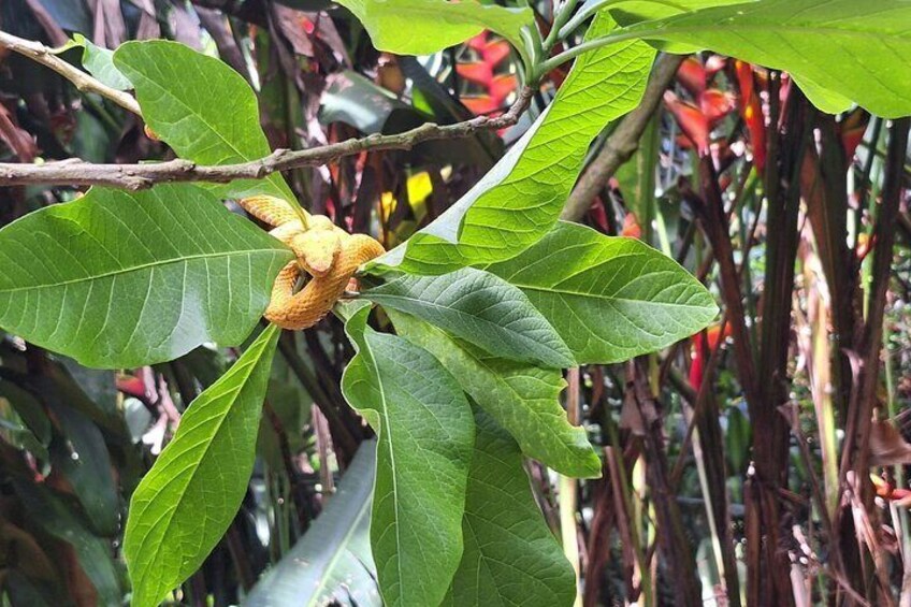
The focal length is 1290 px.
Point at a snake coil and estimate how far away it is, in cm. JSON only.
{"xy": [311, 259], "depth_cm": 78.0}
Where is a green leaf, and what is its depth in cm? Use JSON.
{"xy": [532, 168], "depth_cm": 74.1}
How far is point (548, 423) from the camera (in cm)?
83.2
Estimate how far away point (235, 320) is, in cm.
74.7
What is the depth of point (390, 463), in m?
0.759
